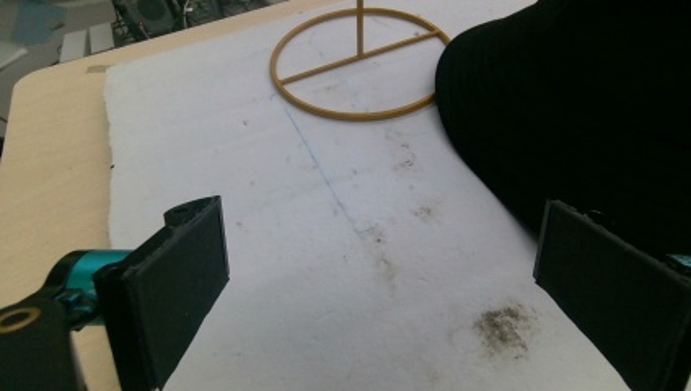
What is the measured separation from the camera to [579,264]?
78 millimetres

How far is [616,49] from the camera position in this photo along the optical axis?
18.9 centimetres

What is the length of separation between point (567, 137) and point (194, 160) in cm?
24.6

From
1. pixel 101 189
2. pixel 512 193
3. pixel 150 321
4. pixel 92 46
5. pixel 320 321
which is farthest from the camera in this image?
pixel 92 46

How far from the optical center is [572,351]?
0.547 ft

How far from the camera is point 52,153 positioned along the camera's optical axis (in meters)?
0.290

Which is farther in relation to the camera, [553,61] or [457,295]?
[553,61]

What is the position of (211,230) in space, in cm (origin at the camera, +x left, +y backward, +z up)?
(3.4, -8.9, -0.9)

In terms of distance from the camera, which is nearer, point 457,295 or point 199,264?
point 199,264

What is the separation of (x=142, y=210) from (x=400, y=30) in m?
0.274

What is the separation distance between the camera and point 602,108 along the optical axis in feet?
0.663

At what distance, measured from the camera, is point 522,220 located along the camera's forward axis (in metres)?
0.210

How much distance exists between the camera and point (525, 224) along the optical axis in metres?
0.209

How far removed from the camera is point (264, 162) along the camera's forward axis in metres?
0.250

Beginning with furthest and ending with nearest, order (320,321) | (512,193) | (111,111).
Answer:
(111,111) > (512,193) > (320,321)

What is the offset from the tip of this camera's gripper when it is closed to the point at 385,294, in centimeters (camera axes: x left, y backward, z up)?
(-1.2, -7.5, -4.5)

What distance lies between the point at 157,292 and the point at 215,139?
21.7 centimetres

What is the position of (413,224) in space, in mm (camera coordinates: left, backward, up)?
(-41, -213, -17)

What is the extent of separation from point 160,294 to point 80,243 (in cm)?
21.9

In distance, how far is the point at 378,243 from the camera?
207 millimetres

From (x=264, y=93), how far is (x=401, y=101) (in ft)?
0.371

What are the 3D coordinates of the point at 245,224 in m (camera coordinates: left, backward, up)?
(0.063, -0.220, -0.018)

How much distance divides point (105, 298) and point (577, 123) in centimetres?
24.2

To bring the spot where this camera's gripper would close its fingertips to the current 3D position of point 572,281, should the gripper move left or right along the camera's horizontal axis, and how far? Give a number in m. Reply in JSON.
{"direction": "right", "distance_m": 0.043}

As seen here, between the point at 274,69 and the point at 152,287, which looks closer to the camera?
the point at 152,287

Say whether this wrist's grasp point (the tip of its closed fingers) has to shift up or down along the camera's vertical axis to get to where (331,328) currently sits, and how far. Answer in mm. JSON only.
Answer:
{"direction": "down", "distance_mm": 60}

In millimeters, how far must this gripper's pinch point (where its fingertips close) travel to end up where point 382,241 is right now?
96
